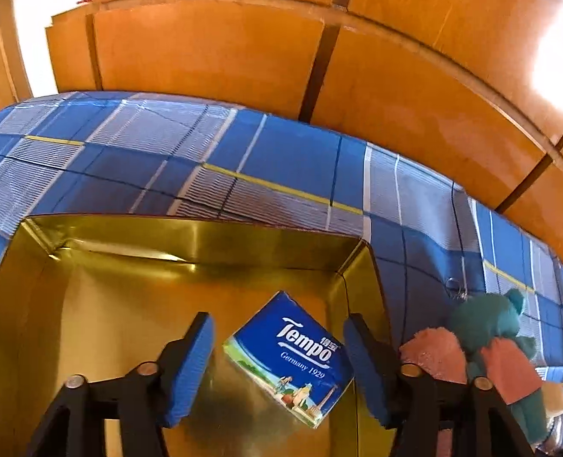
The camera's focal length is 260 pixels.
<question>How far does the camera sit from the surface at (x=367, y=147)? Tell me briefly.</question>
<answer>0.307 m.</answer>
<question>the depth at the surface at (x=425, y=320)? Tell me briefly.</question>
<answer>About 0.195 m from the camera.</answer>
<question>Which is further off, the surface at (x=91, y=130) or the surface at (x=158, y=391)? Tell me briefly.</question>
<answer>The surface at (x=91, y=130) is deeper.</answer>
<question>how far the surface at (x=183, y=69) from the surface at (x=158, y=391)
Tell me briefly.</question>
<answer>Close to 0.394 m.</answer>
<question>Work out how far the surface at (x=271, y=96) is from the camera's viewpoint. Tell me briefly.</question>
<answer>That's 0.332 m.</answer>
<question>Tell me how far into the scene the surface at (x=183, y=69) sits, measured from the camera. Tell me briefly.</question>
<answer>The depth is 0.314 m.</answer>
